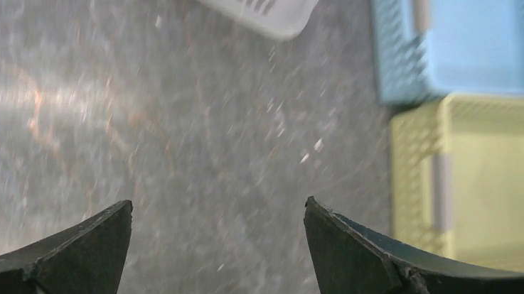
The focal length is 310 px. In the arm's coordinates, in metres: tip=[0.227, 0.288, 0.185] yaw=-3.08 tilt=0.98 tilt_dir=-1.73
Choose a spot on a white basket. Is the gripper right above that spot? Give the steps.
White basket: at (274, 17)
Spot straight below the gripper: (167, 197)
Offset right in the picture ~ 0.121 m
Offset up in the picture ~ 0.209 m
Picture right, in the arm's axes = (cos(yaw), sin(yaw)) = (cos(-3.08), sin(-3.08)) = (-0.998, -0.062)
Picture up, in the arm's axes = (-sin(yaw), cos(yaw)) = (0.062, -0.998)
Move = offset right * picture right + offset up * picture up = 0.121 * (-0.998, -0.062) + 0.209 * (0.062, -0.998) = (-0.108, -0.216) m
Target = tip + move = (0.227, 0.288) + (-0.108, -0.216) = (0.119, 0.072) m
Length of the move = sqrt((-0.108)**2 + (-0.216)**2) = 0.241 m
Lined up (within 0.02 m)? 0.241 >= 0.02, so no
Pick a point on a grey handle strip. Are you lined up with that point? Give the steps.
Grey handle strip: at (443, 209)
Spot straight below the gripper: (167, 197)
Offset right in the picture ~ 0.269 m
Offset up in the picture ~ -0.013 m
Picture right, in the arm's axes = (cos(yaw), sin(yaw)) = (cos(-3.08), sin(-3.08)) = (-0.998, -0.062)
Picture up, in the arm's axes = (-sin(yaw), cos(yaw)) = (0.062, -0.998)
Move = offset right * picture right + offset up * picture up = 0.269 * (-0.998, -0.062) + (-0.013) * (0.062, -0.998) = (-0.269, -0.004) m
Target = tip + move = (0.227, 0.288) + (-0.269, -0.004) = (-0.042, 0.284) m
Length of the move = sqrt((-0.269)**2 + (-0.004)**2) = 0.269 m
Lined up (within 0.02 m)? 0.269 >= 0.02, so no
